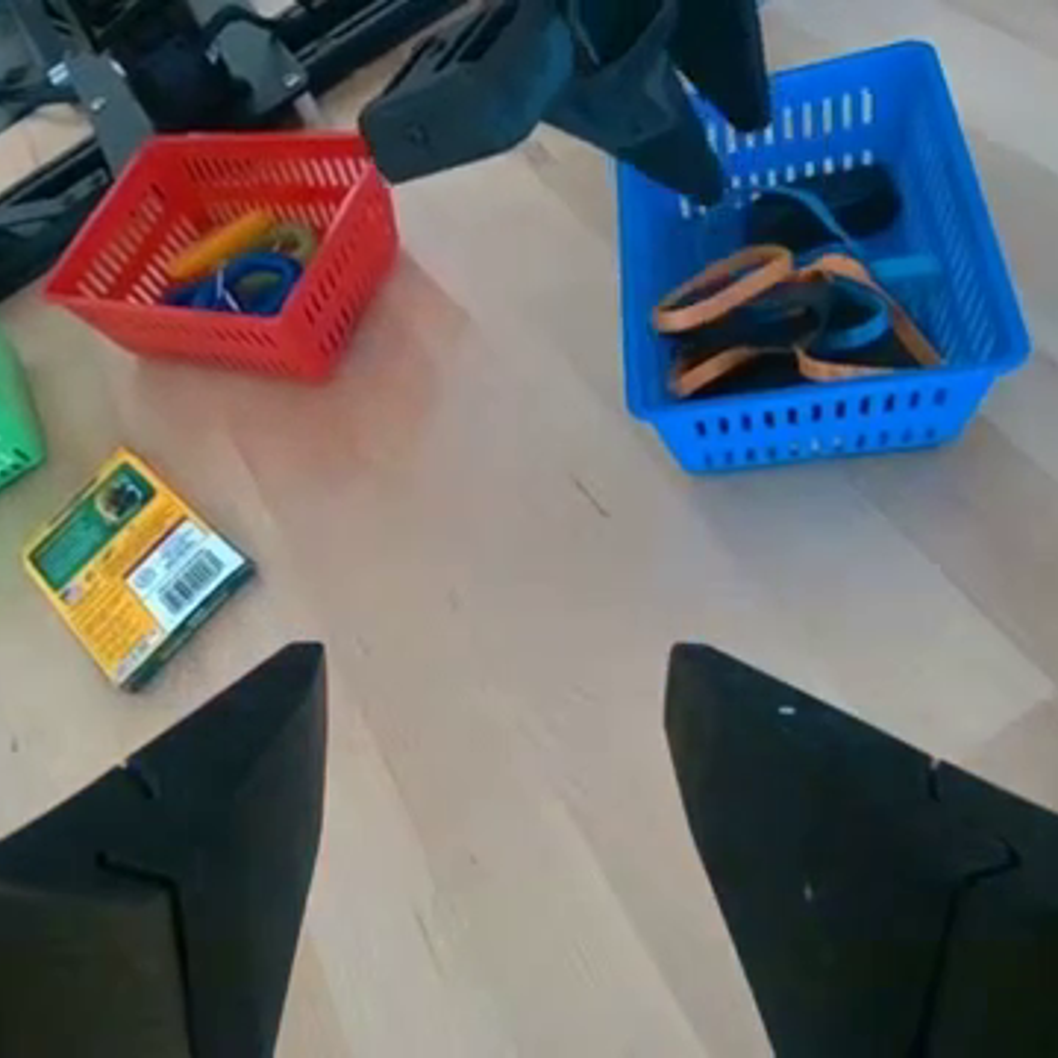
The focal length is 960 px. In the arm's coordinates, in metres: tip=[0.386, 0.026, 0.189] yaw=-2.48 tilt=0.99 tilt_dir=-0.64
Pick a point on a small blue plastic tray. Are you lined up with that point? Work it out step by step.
Small blue plastic tray: at (865, 104)
Spot straight below the gripper: (723, 959)
Error right in the picture ≈ 0.105 m
Error up in the picture ≈ 0.285 m
Picture right, in the arm's axes = (cos(yaw), sin(yaw)) = (cos(-2.48), sin(-2.48)) = (-0.789, -0.614)
Picture up, in the arm's axes = (-sin(yaw), cos(yaw)) = (0.614, -0.789)
Move = error right · picture right + error up · picture up = 0.105 · (-0.789, -0.614) + 0.285 · (0.614, -0.789) = (0.092, -0.289) m
New position = tip + move = (0.386, 0.026) + (0.092, -0.289) = (0.478, -0.263) m
Length of the move = √(0.092² + (-0.289)²) = 0.303 m
Lined up (within 0.02 m)? 0.303 ≥ 0.02, so no
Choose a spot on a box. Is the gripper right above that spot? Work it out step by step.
Box: at (133, 562)
Spot straight below the gripper: (723, 959)
Error right in the picture ≈ -0.217 m
Error up in the picture ≈ 0.167 m
Picture right, in the arm's axes = (cos(yaw), sin(yaw)) = (cos(-2.48), sin(-2.48)) = (-0.789, -0.614)
Picture up, in the arm's axes = (-sin(yaw), cos(yaw)) = (0.614, -0.789)
Move = error right · picture right + error up · picture up = -0.217 · (-0.789, -0.614) + 0.167 · (0.614, -0.789) = (0.274, 0.001) m
New position = tip + move = (0.386, 0.026) + (0.274, 0.001) = (0.660, 0.027) m
Length of the move = √(0.274² + 0.001²) = 0.274 m
Lined up (within 0.02 m)? 0.274 ≥ 0.02, so no
